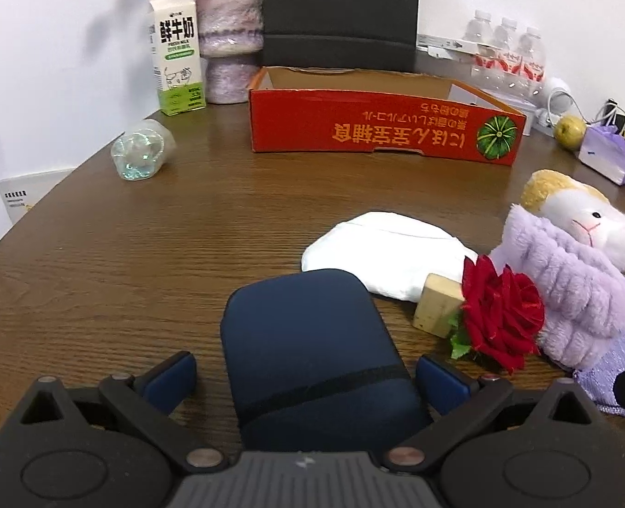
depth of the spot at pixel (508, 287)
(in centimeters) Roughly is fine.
14 cm
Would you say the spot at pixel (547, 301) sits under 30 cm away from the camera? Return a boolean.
true
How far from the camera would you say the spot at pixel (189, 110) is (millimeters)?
544 mm
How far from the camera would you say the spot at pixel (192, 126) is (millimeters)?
462 mm
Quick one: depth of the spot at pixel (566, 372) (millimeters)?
146 mm
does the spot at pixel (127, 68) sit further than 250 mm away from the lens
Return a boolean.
true
